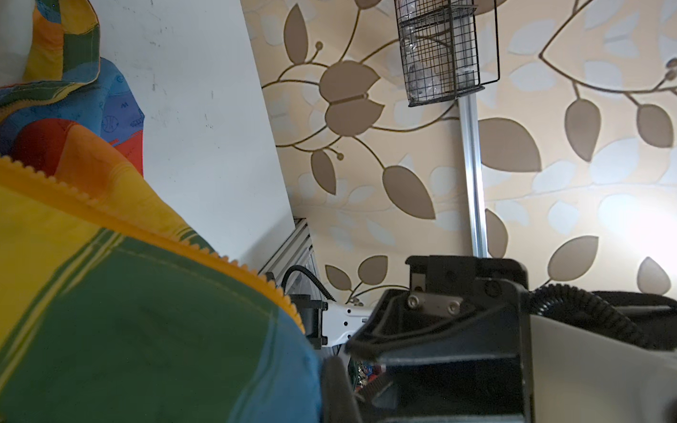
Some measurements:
What is the distance between the camera and the surface at 145,91 (inches)? 15.7
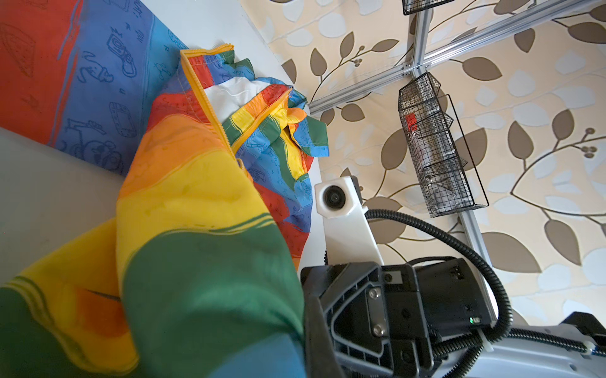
What is the distance between the camera and the surface at 166,49 (inches)? 9.7
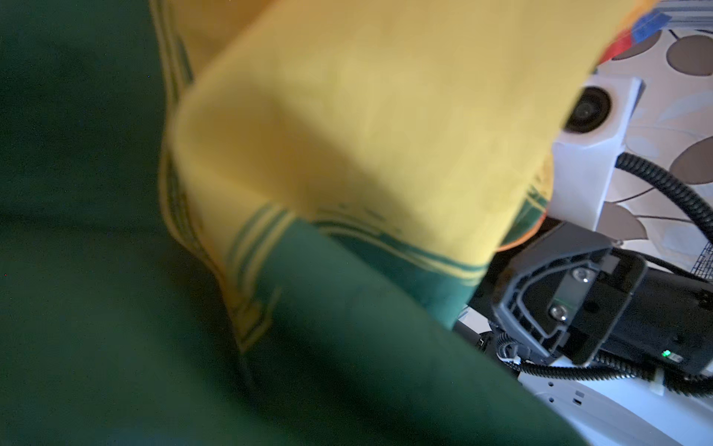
What is the distance between the camera and the surface at 651,119 (inches)? 22.7
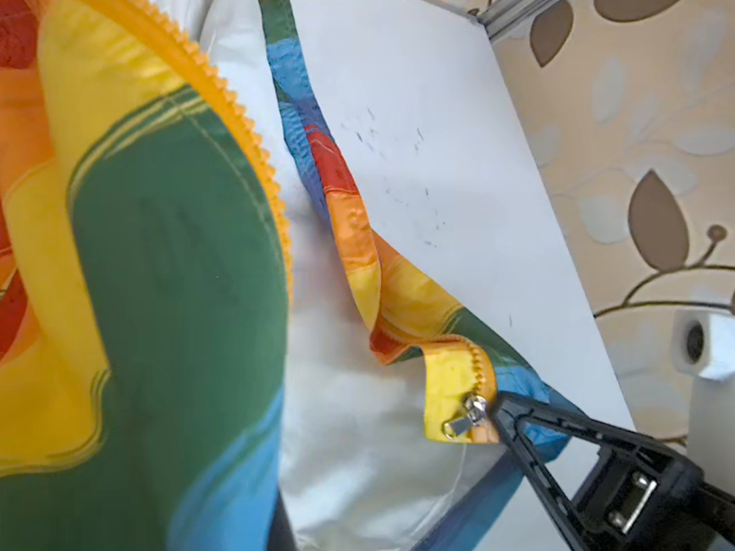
What is the distance between the camera and the surface at 712,85 (inches)? 28.3
